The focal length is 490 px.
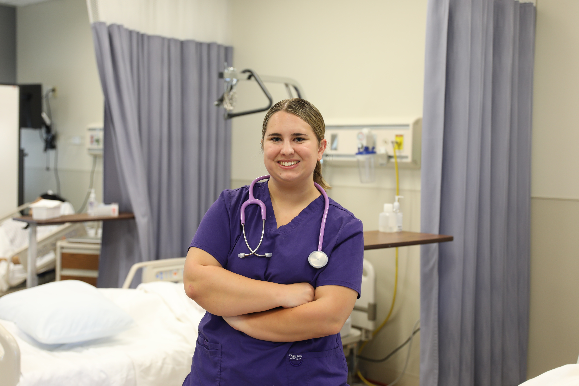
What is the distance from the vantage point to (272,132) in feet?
4.12

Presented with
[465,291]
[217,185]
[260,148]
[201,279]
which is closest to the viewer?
[201,279]

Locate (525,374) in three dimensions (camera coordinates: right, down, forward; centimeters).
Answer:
(120, 92, 246)

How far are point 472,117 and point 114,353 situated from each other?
5.79 feet

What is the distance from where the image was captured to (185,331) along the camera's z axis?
212 cm

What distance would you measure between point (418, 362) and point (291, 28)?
2304 millimetres

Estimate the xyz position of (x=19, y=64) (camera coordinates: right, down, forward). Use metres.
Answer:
(-2.98, -1.42, 5.38)

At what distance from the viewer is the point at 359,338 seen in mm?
2787

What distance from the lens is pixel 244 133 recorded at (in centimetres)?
369

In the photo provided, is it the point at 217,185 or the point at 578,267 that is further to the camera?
the point at 217,185

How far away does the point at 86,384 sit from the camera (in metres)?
1.70

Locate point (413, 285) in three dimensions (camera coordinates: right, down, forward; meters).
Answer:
(0.73, 0.54, 2.87)

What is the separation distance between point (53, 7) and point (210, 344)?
4.93 meters

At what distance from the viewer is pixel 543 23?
7.95 ft

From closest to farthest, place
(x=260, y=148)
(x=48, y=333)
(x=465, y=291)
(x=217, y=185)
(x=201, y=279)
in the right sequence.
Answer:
(x=201, y=279), (x=48, y=333), (x=465, y=291), (x=260, y=148), (x=217, y=185)

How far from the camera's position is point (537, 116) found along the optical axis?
97.0 inches

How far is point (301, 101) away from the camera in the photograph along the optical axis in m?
1.28

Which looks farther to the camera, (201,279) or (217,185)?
(217,185)

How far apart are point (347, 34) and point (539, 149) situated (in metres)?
1.34

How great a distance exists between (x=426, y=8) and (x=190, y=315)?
2009 mm

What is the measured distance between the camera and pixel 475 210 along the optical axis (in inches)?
85.5

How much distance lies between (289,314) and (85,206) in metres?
4.17

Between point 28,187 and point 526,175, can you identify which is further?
point 28,187
